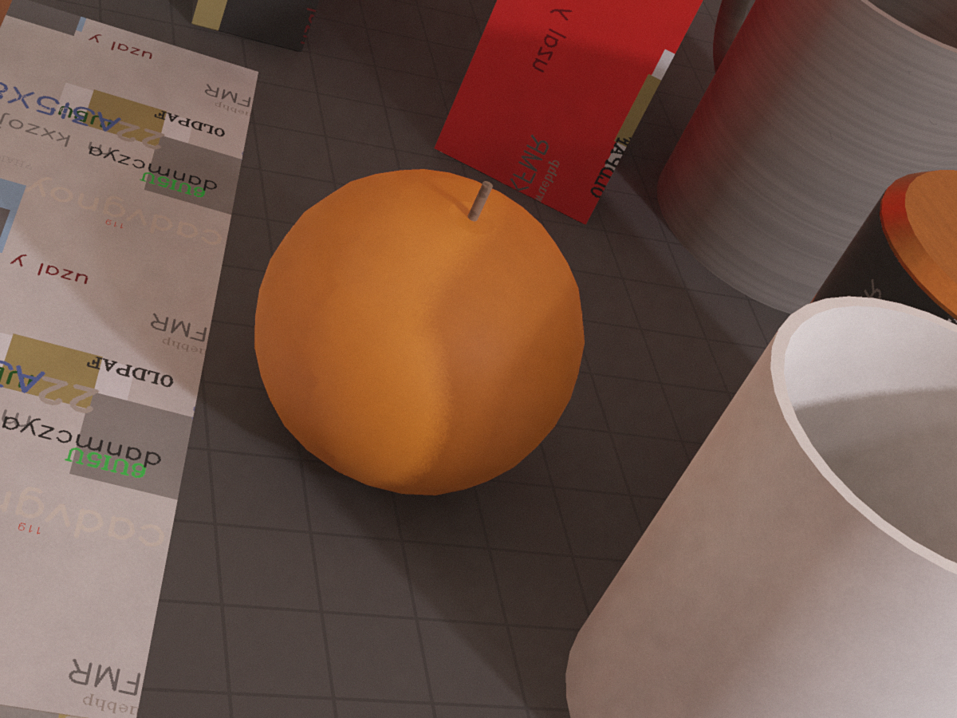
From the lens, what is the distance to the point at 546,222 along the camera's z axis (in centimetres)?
52.0

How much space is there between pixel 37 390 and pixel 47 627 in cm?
7.1

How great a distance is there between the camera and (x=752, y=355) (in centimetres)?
50.8

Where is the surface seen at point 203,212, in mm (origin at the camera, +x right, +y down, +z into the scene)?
(-80, -43, 460)

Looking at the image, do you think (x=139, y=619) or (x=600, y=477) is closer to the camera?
(x=139, y=619)

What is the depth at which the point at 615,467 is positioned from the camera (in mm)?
445

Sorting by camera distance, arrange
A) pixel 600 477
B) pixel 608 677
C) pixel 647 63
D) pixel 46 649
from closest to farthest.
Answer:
pixel 46 649
pixel 608 677
pixel 600 477
pixel 647 63

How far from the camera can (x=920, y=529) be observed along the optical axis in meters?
0.38

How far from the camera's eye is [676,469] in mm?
454

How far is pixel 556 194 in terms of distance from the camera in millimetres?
523

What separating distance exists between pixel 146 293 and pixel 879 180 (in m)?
0.23

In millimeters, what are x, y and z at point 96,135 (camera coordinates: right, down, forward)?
(-113, -66, 468)

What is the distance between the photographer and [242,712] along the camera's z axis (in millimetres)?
342

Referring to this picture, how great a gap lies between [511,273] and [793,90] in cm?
16.9

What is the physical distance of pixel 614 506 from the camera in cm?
43.3

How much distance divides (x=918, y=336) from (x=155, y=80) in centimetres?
26.1

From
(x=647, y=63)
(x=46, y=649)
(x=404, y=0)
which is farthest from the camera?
(x=404, y=0)

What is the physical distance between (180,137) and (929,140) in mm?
231

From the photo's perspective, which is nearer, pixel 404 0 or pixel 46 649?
pixel 46 649

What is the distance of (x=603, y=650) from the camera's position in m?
0.36

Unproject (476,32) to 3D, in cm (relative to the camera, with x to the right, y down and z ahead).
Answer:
(-0.1, -12.4, 59.5)

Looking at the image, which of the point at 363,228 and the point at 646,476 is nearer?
the point at 363,228

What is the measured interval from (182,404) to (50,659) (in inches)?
3.40
